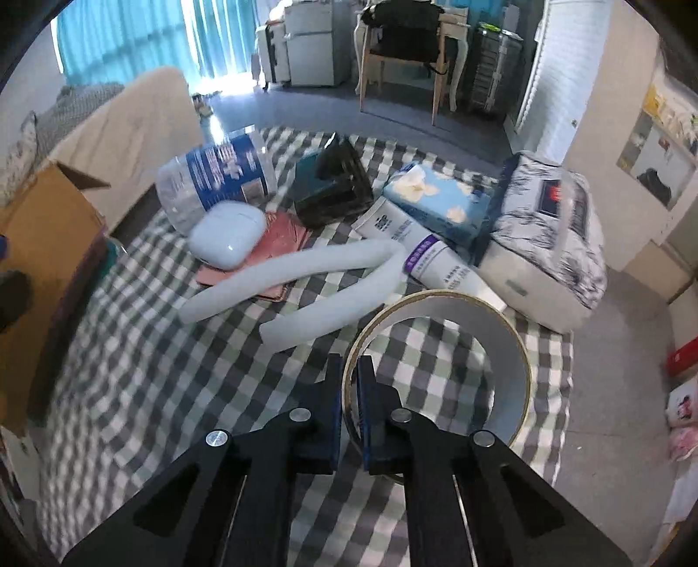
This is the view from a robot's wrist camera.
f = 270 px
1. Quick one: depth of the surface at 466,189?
186 mm
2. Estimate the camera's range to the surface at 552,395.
117 mm
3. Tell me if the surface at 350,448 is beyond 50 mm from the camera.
yes
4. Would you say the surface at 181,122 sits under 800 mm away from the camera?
no
